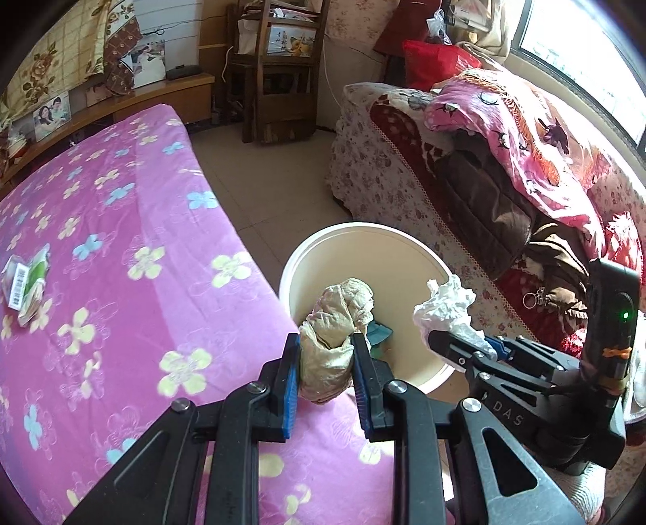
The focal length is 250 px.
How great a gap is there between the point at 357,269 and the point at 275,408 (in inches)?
15.00

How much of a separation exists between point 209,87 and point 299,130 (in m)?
0.570

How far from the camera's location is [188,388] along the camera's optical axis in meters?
0.133

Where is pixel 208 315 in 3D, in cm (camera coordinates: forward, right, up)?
(16.6, -8.3, -2.8)

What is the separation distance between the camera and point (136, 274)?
0.170m

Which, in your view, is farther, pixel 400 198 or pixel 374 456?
pixel 400 198

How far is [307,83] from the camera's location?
1070 mm

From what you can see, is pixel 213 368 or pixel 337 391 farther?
pixel 213 368

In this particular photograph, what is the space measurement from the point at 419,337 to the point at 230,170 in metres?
1.030

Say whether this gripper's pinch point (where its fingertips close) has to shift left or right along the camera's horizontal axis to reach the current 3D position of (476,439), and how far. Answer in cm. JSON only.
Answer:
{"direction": "right", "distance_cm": 4.2}

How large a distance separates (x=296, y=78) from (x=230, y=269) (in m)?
1.423

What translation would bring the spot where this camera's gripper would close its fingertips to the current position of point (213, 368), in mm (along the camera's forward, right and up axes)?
(15, -72, -25)

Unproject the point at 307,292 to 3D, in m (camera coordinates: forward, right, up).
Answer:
(0.420, -0.025, -0.025)

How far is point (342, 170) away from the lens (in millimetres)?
824

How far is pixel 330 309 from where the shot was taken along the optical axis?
12.3cm

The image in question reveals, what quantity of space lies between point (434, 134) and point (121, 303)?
24.98 inches

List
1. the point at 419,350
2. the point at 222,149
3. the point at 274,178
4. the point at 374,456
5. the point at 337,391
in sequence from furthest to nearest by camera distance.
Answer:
the point at 222,149
the point at 274,178
the point at 419,350
the point at 374,456
the point at 337,391

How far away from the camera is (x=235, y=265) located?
0.196 metres

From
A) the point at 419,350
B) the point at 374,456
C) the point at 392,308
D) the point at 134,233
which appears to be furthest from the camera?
the point at 392,308

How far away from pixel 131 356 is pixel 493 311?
2.137 ft

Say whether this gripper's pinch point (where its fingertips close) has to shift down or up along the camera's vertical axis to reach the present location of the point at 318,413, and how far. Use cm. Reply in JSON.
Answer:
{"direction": "down", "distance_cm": 5.2}

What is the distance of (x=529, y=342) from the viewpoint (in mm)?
151

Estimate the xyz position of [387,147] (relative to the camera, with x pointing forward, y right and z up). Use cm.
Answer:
(59.3, 17.8, 35.4)

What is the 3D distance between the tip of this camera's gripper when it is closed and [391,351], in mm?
421

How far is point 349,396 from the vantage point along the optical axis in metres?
0.161

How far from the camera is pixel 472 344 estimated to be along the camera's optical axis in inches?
5.77
